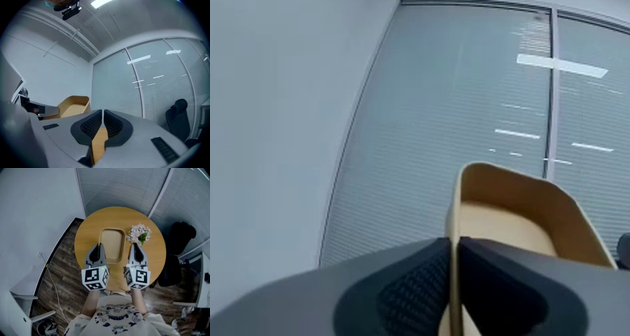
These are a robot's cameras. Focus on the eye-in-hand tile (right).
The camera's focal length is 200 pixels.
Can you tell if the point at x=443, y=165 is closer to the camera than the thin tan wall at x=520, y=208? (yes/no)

No.

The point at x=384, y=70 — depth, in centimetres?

105 centimetres.

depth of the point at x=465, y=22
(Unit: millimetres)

983 millimetres.

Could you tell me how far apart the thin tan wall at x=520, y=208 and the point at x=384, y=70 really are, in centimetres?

110 centimetres.

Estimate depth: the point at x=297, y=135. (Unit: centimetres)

91 centimetres.

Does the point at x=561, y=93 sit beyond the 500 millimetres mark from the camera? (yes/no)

Yes.

